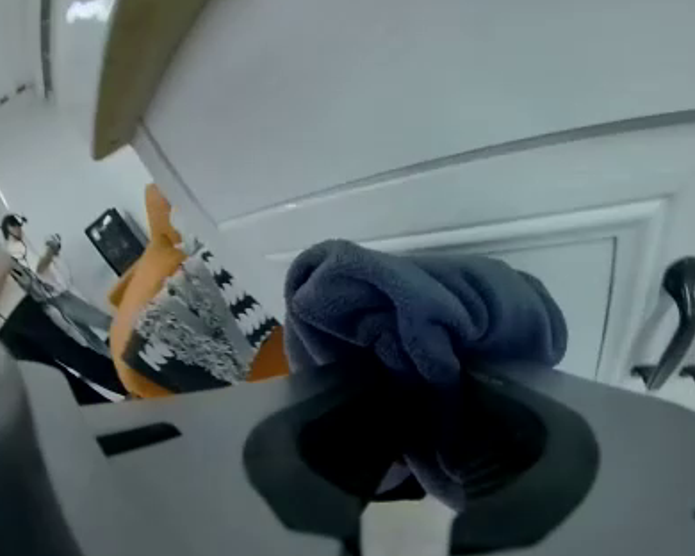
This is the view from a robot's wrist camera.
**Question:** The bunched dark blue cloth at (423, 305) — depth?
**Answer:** about 8.2cm

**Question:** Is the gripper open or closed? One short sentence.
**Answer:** The gripper is closed on a cloth.

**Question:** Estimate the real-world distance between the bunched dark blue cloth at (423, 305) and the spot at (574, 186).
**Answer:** about 6.2cm

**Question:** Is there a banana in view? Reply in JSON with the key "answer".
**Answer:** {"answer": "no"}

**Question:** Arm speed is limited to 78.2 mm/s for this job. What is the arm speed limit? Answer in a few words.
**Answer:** 78.2 mm/s

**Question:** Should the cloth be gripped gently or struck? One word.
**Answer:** Gently

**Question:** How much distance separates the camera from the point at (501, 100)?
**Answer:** about 5.1cm

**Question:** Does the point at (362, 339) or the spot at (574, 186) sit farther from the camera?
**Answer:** the point at (362, 339)

